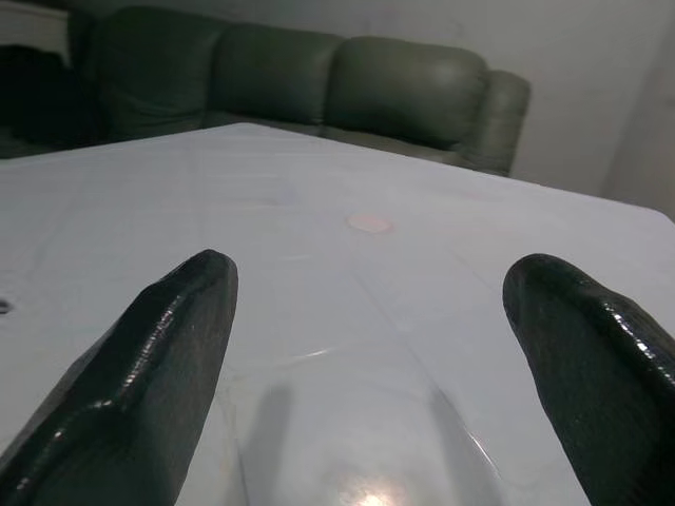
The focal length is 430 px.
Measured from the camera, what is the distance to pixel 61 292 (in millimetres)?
249

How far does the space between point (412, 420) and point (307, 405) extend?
4.9 cm

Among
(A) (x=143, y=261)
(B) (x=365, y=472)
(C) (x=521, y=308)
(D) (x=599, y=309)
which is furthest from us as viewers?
(A) (x=143, y=261)

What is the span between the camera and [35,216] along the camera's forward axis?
13.29 inches

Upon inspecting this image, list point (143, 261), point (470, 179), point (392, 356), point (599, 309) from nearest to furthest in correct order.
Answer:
point (599, 309) → point (392, 356) → point (143, 261) → point (470, 179)

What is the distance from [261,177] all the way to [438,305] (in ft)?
0.98

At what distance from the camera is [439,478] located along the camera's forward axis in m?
0.17

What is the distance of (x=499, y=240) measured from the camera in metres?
0.43

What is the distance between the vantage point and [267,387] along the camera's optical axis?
0.671 feet

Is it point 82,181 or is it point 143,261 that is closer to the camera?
point 143,261

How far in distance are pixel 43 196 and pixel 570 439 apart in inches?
16.87

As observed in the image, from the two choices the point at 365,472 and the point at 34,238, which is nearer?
the point at 365,472

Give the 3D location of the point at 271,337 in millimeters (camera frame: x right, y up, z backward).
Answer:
(-36, -51, -239)

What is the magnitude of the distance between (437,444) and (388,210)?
30.7cm

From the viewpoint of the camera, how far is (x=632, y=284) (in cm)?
37.1

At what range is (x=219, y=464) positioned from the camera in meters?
0.17

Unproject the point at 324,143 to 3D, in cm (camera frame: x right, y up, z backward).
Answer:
(-2.0, 18.1, -75.8)

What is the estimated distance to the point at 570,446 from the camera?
7.7cm

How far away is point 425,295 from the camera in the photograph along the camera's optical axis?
0.31 meters

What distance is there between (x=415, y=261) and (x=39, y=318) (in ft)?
0.84

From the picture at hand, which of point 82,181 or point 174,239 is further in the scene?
point 82,181

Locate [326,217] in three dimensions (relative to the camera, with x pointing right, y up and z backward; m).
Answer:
(-0.009, 0.028, -0.421)

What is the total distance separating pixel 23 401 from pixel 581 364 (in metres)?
0.20
